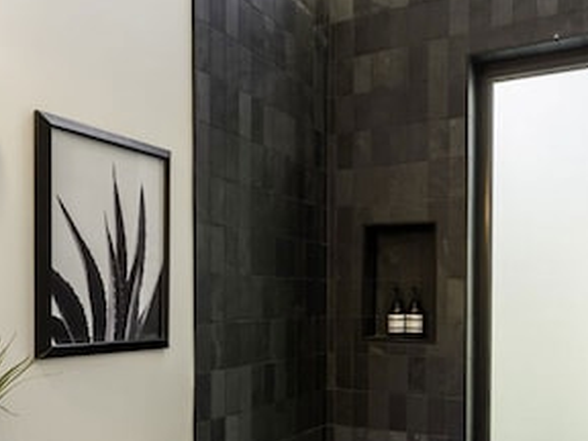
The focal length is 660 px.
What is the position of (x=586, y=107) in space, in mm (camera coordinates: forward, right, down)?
(2629, 1112, -415)

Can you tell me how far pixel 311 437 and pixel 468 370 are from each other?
700 mm

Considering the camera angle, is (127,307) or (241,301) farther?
(241,301)

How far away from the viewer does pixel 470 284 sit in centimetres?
264

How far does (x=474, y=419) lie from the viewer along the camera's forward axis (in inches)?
103

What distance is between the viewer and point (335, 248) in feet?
9.48

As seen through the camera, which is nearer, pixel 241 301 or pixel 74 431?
pixel 74 431

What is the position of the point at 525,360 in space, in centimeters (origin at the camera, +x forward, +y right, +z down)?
(261, 92, 56)

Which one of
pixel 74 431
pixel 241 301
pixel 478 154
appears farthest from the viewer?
pixel 478 154

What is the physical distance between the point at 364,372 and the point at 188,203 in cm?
113

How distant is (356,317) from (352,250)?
0.29m

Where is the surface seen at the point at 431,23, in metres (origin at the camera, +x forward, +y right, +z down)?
(2.80, 0.55, -0.77)

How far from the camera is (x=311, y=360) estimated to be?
8.92 ft

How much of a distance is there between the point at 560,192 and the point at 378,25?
1.02m

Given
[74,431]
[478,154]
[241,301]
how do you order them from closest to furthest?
[74,431]
[241,301]
[478,154]

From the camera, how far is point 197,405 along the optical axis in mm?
2081

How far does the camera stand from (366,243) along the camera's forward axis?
112 inches

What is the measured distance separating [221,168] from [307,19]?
0.94 m

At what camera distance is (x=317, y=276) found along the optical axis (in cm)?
281

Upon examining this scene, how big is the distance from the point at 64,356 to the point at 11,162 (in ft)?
1.60

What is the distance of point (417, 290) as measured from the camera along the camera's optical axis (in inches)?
111

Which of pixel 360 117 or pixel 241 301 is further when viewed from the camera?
pixel 360 117

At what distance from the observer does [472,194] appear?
271cm
